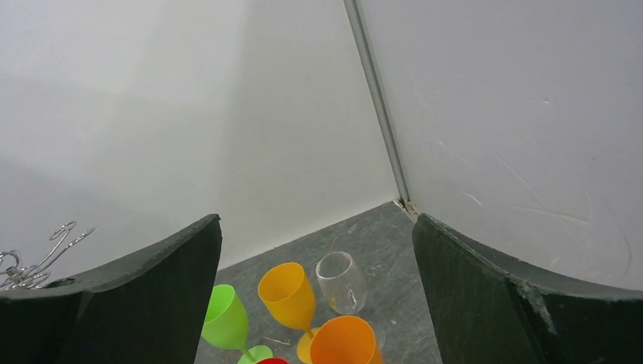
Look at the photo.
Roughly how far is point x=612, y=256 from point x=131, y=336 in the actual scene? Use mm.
about 389 mm
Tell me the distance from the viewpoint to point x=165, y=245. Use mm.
about 104 mm
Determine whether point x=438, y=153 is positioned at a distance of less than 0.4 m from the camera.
no
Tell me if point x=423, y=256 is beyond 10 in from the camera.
no
